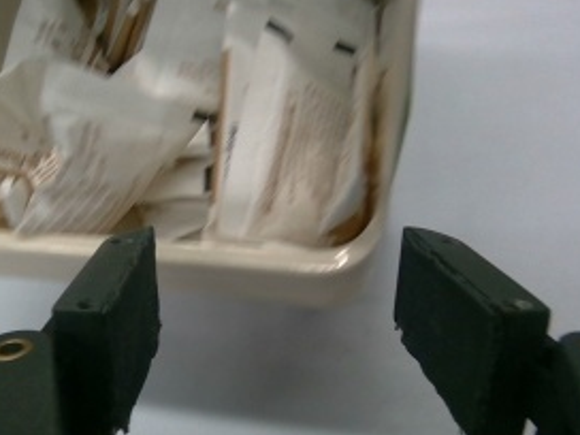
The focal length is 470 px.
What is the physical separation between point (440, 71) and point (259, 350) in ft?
0.57

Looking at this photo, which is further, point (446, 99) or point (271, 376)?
point (446, 99)

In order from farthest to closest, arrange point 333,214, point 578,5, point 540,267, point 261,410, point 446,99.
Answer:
1. point 578,5
2. point 446,99
3. point 540,267
4. point 261,410
5. point 333,214

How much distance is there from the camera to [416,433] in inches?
5.54

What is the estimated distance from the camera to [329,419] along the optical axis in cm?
14.5

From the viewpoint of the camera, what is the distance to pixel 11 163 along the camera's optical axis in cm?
13.2

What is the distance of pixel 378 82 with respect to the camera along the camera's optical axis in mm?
141

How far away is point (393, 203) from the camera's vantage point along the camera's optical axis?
0.20 metres

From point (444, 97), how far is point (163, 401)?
18.9 cm

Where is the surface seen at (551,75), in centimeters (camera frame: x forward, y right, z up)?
(23.8, 12.4, 6.8)

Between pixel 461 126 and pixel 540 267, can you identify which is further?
pixel 461 126

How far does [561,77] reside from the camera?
236 mm

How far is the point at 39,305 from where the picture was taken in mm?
180

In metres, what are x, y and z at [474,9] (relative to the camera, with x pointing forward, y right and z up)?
(0.282, 0.105, 0.120)

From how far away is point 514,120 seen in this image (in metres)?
0.22

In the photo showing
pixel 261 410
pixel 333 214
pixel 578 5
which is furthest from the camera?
pixel 578 5

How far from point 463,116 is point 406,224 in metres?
0.07

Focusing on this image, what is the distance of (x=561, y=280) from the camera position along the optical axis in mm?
169

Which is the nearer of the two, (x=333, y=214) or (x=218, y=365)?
(x=333, y=214)

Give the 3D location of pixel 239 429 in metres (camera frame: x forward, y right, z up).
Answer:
(0.145, -0.016, -0.068)

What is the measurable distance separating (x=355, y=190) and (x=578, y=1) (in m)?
0.23

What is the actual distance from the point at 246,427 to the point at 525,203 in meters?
0.14
